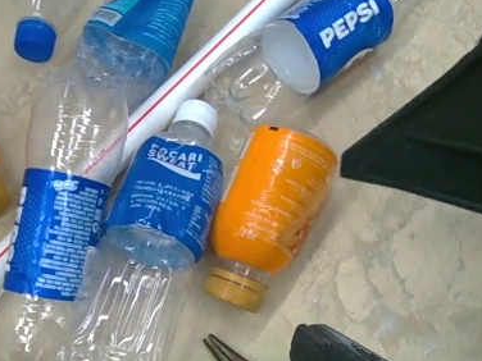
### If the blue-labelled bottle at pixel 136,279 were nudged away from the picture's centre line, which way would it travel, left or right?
Left

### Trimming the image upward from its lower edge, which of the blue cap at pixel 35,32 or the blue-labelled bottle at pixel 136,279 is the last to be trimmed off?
The blue cap

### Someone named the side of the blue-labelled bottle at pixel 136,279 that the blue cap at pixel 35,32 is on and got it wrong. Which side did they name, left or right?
Right

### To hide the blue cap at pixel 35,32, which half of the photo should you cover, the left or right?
Left

